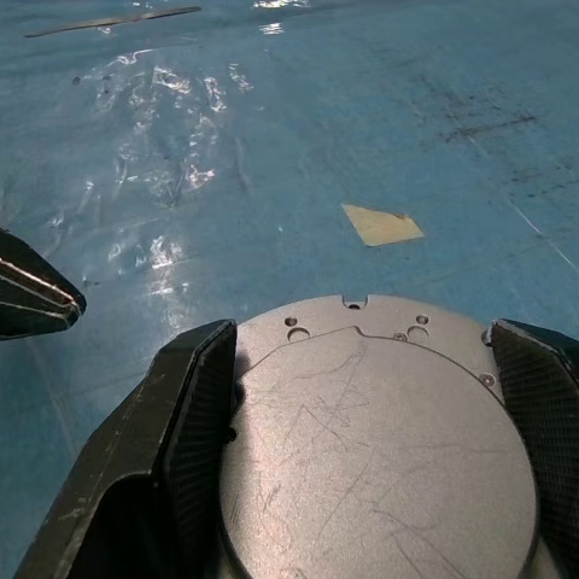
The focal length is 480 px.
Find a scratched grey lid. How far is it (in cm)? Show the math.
Position in the image: (375, 463)
Edges: (237, 437), (519, 437)
Apparent size = 519 - 237 = 282 px
True size: about 4.9 cm
Depth = focal length * true size / apparent size = 480 * 4.9 / 282 = 8.3 cm
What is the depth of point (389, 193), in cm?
20.9
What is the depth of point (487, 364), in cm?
10.1
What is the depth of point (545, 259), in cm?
18.1
